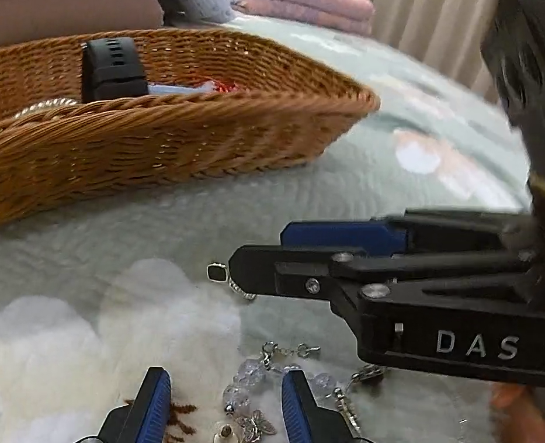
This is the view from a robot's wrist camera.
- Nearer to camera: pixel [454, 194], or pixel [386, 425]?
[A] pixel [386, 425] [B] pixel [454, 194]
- [A] pixel [386, 425]
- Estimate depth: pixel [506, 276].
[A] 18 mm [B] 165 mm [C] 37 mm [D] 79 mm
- [D] 79 mm
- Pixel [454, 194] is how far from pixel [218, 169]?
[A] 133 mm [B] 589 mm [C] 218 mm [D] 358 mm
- [C] 218 mm
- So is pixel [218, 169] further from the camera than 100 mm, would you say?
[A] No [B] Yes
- [B] Yes
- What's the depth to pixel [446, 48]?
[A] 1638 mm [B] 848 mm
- [A] 1638 mm
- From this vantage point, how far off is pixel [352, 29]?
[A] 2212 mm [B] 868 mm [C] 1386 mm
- [C] 1386 mm
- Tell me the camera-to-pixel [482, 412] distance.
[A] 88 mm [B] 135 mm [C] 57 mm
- [B] 135 mm
